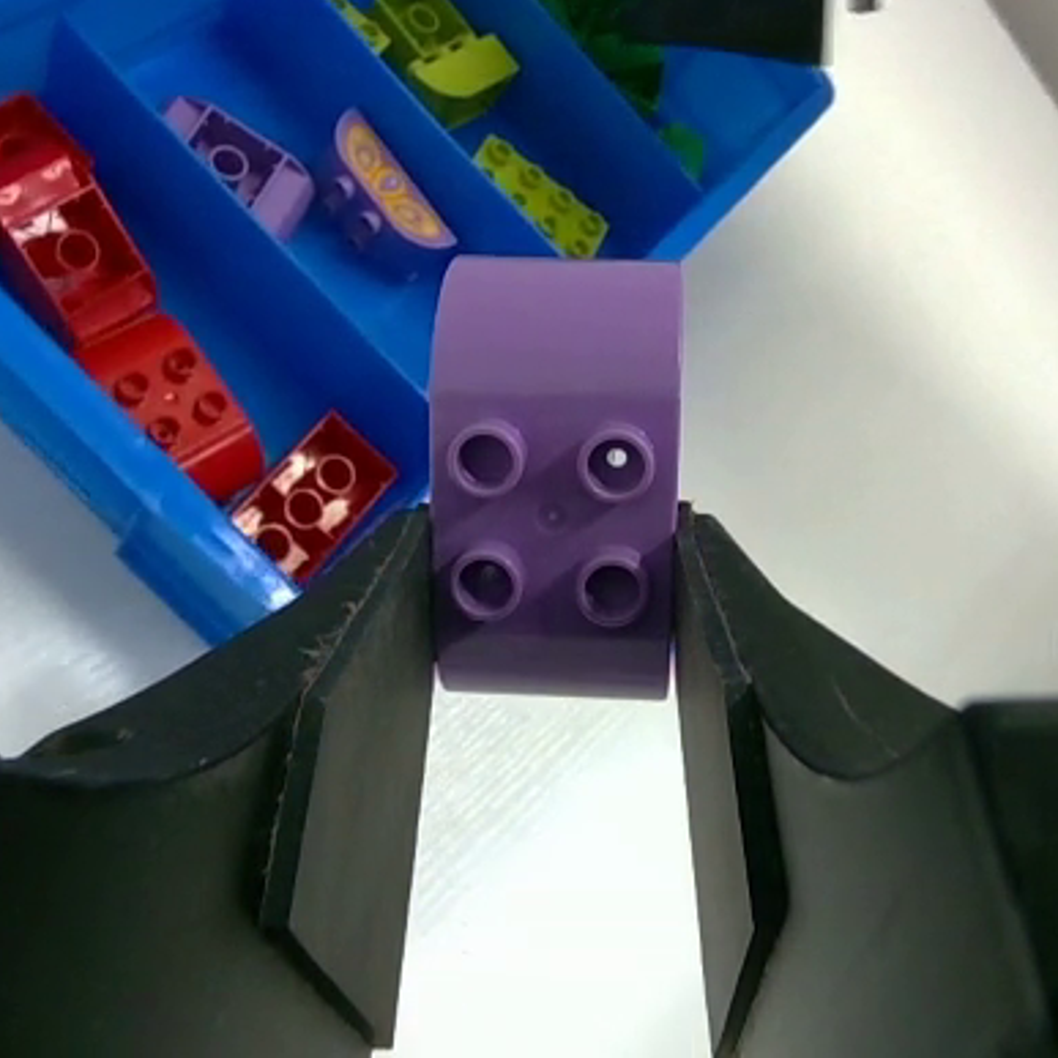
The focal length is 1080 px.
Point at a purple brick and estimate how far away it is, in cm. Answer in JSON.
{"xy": [553, 373], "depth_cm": 13.7}
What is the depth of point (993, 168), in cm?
68.6
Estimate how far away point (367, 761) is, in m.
0.097
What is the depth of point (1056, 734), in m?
0.033
